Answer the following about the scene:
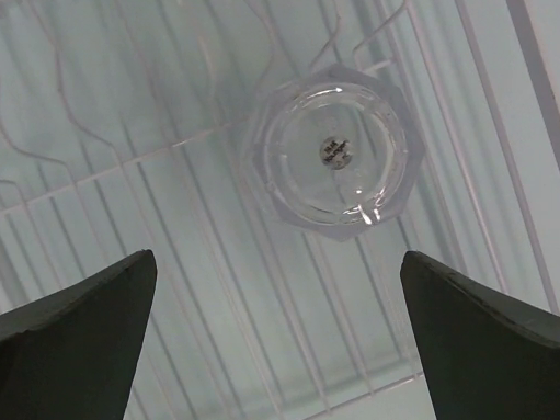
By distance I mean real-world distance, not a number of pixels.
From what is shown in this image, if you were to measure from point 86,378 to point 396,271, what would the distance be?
0.714 feet

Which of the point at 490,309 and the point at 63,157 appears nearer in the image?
the point at 490,309

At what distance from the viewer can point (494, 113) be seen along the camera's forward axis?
0.893 ft

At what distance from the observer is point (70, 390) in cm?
9.2

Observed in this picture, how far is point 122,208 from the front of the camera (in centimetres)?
27.2

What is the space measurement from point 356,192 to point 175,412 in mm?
209

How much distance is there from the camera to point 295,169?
0.545ft

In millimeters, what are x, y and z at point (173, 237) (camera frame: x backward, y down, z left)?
(-274, 18, 68)

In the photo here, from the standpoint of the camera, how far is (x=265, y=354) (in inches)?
11.11

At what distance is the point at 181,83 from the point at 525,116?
22.0 centimetres

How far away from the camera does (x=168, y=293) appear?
27.7cm

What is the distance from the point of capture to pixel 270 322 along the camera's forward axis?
28.1cm

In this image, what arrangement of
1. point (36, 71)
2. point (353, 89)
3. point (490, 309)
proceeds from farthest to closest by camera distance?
point (36, 71)
point (353, 89)
point (490, 309)

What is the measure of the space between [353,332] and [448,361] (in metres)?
0.176

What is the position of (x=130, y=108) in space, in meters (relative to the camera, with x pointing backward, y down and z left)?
(-0.267, -0.063, 0.093)

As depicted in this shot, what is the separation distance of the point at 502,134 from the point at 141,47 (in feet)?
0.768

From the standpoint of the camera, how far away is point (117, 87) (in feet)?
0.870

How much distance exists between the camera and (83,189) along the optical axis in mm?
270

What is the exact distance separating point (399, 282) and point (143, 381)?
182 mm

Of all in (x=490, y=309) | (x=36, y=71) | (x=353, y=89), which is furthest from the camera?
(x=36, y=71)

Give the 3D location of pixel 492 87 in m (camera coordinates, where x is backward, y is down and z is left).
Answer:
(-0.271, -0.078, -0.135)

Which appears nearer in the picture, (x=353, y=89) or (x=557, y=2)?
(x=353, y=89)

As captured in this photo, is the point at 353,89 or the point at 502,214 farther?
the point at 502,214
